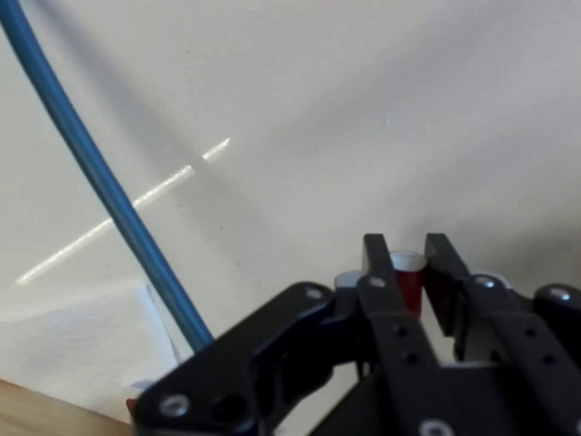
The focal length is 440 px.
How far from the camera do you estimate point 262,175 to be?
0.203m

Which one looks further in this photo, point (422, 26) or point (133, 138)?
point (133, 138)

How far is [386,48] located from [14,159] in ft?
0.547

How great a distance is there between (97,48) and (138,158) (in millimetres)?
46

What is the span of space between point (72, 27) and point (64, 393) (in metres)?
0.196

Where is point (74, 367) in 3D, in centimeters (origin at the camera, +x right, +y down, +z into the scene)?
(-11.8, 8.2, 25.2)

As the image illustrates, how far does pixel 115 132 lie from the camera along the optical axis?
0.197 meters

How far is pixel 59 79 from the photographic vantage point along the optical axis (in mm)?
188

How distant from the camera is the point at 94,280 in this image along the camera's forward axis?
8.99 inches

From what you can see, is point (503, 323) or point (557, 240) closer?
point (503, 323)

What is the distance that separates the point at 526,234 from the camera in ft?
0.693

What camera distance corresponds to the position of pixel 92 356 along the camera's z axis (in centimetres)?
24.9

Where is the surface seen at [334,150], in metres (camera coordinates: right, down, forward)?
(0.020, -0.030, 0.197)

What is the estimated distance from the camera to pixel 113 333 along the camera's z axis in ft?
0.792

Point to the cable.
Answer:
(122,212)

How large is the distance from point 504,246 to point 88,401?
0.244 meters

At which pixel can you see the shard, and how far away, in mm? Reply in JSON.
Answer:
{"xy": [410, 288], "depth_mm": 156}

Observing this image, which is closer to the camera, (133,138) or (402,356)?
(402,356)

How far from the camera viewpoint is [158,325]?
0.783 feet
